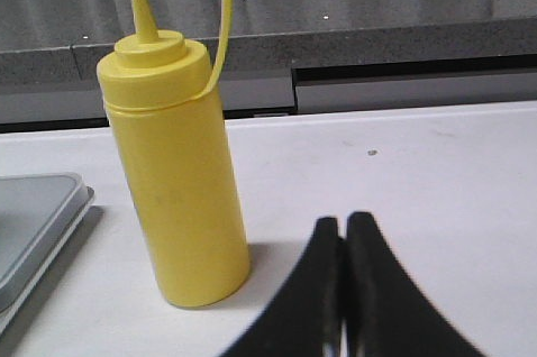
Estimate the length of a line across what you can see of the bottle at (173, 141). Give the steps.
True size ≈ 17.8 cm
Edge pixels: (173, 32), (175, 305)
Size in the image = √((175 - 173)² + (305 - 32)²) = 273 px
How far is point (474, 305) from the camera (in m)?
0.345
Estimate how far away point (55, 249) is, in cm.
39.3
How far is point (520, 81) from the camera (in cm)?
59.5
